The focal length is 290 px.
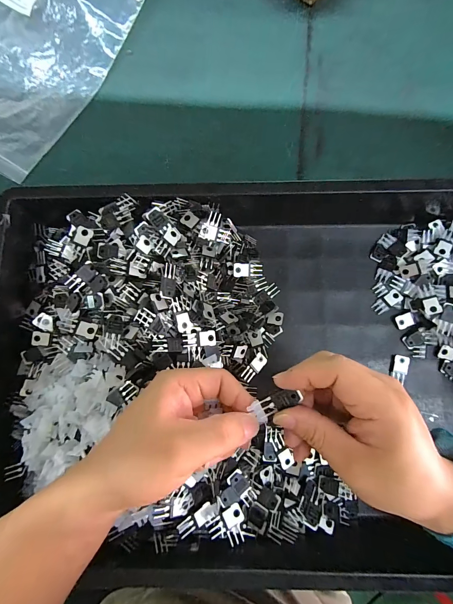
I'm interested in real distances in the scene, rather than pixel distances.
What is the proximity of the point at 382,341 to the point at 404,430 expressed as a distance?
18.6 cm

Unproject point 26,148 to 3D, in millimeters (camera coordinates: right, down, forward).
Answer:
(-259, -199, 385)

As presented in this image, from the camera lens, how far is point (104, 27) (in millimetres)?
411

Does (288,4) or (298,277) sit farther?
(288,4)

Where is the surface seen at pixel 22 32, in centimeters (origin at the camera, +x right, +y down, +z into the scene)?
(-29.1, -38.5, 42.5)

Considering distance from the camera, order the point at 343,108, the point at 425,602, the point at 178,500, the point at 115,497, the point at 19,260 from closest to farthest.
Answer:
the point at 115,497, the point at 178,500, the point at 19,260, the point at 343,108, the point at 425,602

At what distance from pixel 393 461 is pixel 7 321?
1.181 feet

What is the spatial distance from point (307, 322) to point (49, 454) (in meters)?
0.292

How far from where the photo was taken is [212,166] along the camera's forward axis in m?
0.398

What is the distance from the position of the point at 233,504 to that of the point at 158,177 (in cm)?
39.9

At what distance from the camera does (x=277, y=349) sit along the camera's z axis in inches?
13.14

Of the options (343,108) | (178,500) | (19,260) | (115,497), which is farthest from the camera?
(343,108)

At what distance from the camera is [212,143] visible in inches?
15.87

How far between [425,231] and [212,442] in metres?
0.335

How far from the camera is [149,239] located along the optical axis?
0.295 metres

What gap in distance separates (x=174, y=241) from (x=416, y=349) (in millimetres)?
295

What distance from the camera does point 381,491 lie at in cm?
17.7

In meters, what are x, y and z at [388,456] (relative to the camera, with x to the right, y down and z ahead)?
(0.096, 0.092, 0.168)

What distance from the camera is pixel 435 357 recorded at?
32.3 cm

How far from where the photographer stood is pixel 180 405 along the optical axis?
0.635ft

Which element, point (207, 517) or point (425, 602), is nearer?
point (207, 517)

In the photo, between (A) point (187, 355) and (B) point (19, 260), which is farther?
(B) point (19, 260)

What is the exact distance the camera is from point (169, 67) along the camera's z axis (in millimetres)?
417
